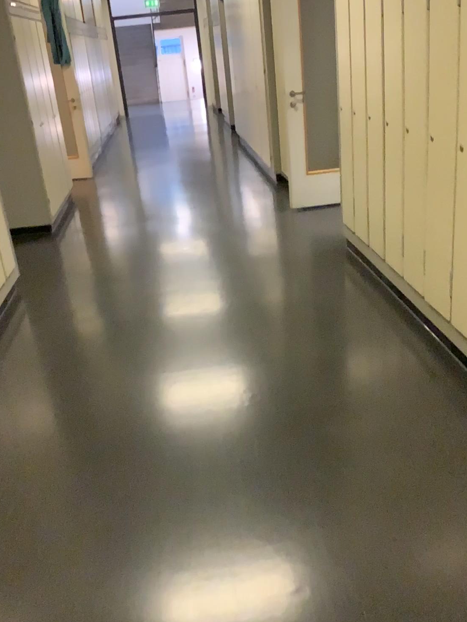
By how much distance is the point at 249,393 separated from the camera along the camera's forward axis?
9.85 feet

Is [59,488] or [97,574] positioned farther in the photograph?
[59,488]

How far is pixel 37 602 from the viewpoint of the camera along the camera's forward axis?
1956 millimetres

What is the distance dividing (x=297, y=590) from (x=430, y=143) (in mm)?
2009

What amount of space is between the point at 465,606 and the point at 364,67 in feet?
10.0

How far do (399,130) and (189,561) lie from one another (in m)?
2.37

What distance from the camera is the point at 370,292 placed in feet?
13.2

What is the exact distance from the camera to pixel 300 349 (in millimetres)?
3372

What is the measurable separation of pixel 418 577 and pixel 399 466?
54 centimetres

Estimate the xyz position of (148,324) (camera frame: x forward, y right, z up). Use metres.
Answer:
(3.88, -0.49, -0.08)

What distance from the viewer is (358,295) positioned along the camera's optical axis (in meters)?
3.99

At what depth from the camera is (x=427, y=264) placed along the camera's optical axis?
325 cm

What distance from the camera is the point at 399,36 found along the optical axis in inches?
126

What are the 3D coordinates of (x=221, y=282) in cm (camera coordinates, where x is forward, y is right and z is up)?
(440, -8, 18)

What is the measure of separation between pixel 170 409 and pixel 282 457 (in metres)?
0.62

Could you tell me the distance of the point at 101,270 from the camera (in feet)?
16.2

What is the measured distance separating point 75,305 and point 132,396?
1402 millimetres

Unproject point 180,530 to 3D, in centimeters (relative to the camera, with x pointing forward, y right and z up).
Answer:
(220, -17, -72)

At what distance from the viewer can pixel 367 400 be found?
2.85 metres
